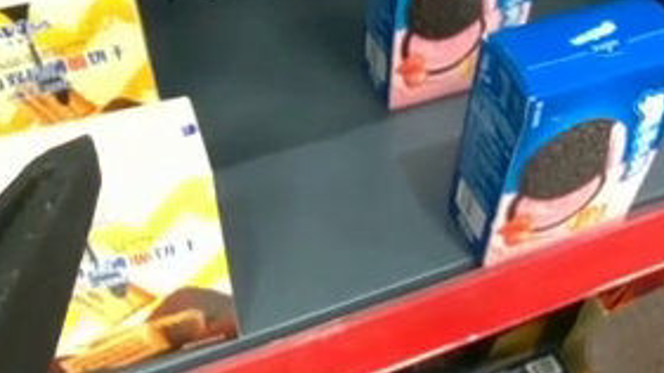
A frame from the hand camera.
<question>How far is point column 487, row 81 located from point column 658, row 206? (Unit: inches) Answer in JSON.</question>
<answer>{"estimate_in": 7.2}</answer>
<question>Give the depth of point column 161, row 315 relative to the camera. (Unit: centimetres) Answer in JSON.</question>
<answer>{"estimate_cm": 38.4}</answer>
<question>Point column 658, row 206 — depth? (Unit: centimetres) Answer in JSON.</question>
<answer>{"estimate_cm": 50.2}</answer>
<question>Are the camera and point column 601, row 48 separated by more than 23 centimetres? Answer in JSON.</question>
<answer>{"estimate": true}</answer>
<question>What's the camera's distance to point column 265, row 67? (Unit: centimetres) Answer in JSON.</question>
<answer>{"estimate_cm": 59.5}</answer>
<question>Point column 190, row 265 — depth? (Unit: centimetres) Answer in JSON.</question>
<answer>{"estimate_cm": 36.0}</answer>
